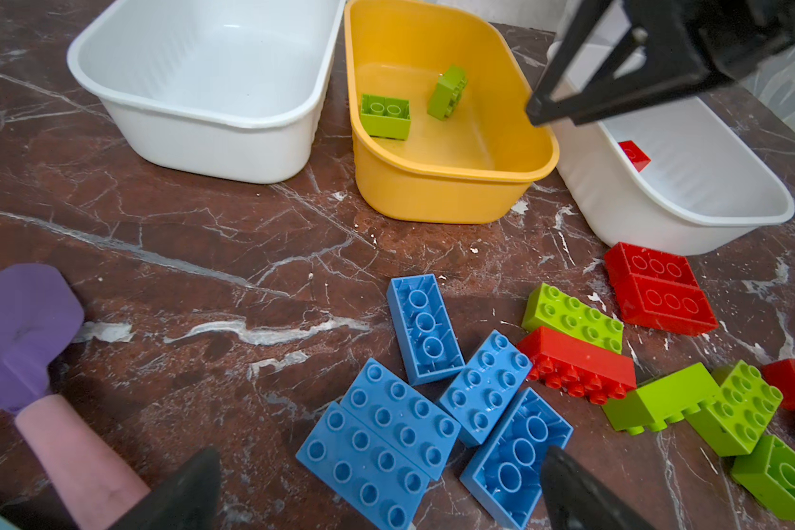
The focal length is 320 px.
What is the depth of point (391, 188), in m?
0.236
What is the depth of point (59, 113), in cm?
26.7
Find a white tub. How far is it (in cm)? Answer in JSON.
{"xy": [207, 76], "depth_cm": 31.9}
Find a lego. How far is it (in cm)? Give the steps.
Pixel: (344, 453)
Opposite edges: (313, 429), (415, 512)
Size in the image = √((415 − 313)² + (512 − 429)²) = 132 px
Actual size ≈ 6.3 cm
Distance = focal length × actual size ÷ size in the image = 320 × 6.3 ÷ 132 = 15.3 cm
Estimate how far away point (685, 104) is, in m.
0.349
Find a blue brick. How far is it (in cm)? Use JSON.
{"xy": [500, 477], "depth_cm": 17.7}
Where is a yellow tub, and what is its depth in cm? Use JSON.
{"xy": [458, 173], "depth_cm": 21.5}
